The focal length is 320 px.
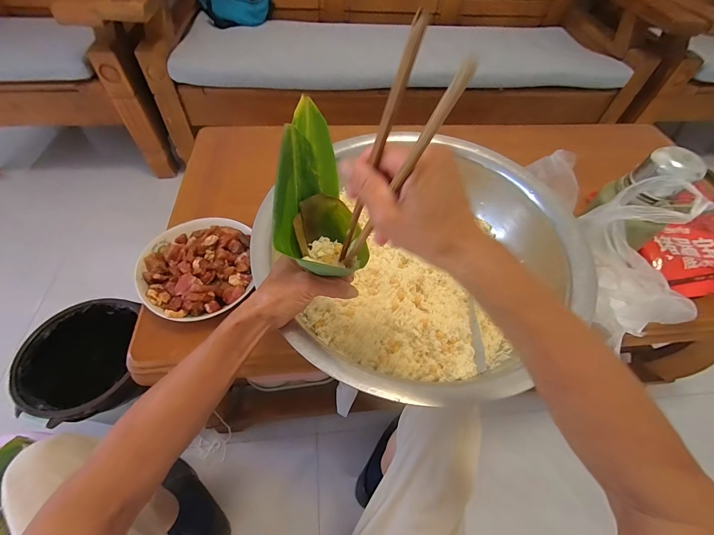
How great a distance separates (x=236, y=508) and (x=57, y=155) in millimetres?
1783

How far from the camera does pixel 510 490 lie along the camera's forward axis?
2.447ft

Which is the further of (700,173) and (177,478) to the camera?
(177,478)

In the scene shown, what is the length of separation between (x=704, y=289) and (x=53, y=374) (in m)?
1.191

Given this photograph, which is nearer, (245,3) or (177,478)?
(177,478)

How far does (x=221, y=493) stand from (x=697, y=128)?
2566 mm

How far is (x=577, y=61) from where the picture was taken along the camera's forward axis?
1072mm

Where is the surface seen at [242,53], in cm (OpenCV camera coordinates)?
(-38.7, -72.1, 108.6)

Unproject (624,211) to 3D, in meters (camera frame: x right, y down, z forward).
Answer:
(0.345, -0.072, 0.414)

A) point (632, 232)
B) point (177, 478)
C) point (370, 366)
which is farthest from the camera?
point (177, 478)

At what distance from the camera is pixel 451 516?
0.382 metres

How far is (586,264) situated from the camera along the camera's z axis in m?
0.404

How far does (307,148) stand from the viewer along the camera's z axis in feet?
0.962

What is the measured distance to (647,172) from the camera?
1.491 feet

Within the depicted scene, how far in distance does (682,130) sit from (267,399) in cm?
234.9

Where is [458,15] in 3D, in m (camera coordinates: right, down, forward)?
(0.420, -1.048, 1.337)

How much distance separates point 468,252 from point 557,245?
305 millimetres

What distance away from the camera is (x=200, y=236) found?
20.52 inches

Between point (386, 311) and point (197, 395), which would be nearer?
point (197, 395)

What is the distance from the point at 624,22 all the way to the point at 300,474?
5.627ft

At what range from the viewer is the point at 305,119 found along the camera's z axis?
28.7 cm

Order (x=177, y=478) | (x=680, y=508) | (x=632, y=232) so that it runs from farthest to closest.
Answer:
1. (x=177, y=478)
2. (x=632, y=232)
3. (x=680, y=508)

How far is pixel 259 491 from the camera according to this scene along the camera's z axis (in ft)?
2.418
